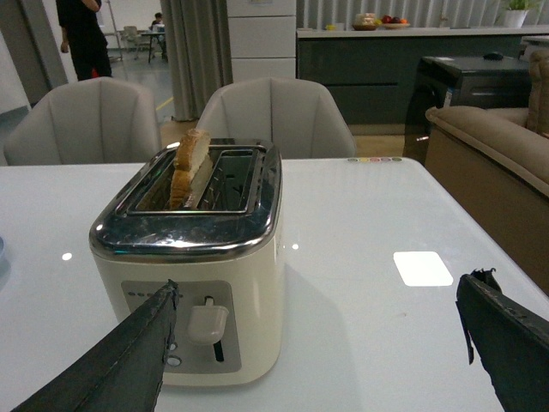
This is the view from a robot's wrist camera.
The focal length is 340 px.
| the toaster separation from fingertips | 15 cm |
